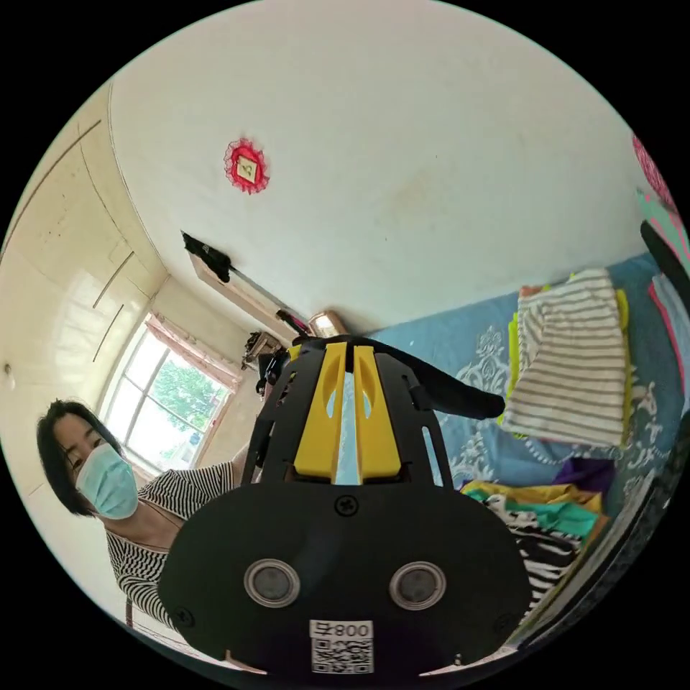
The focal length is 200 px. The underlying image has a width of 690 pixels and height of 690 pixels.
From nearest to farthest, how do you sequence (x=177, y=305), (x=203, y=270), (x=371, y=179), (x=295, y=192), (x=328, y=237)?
(x=371, y=179)
(x=295, y=192)
(x=328, y=237)
(x=203, y=270)
(x=177, y=305)

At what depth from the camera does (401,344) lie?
47.37 inches

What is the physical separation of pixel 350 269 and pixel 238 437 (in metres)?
4.344

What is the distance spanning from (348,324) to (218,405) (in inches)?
150.39

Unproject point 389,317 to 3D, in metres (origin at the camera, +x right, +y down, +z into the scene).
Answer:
(0.279, -0.237, 1.333)

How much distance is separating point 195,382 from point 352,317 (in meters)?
4.077

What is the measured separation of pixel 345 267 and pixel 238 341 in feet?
12.325

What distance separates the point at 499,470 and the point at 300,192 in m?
1.251

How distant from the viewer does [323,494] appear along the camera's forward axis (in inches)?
1.90

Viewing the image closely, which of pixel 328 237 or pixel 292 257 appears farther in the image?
pixel 292 257

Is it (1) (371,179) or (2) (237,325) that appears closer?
(1) (371,179)

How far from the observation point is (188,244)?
4.802ft

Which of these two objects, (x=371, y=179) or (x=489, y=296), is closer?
(x=371, y=179)

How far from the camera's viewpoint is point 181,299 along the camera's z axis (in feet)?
10.808

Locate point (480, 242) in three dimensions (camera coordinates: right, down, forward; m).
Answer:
(0.491, -0.407, 0.591)

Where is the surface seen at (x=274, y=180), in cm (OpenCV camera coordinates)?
(-33.1, -76.5, 67.4)

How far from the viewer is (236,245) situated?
1290 millimetres

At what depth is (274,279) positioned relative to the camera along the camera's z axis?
1562mm

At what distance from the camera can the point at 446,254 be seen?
713 millimetres

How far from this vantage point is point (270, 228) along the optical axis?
992mm

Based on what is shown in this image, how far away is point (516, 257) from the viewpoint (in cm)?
55.5

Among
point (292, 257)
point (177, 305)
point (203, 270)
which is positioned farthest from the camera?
point (177, 305)

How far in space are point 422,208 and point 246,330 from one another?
4.212m
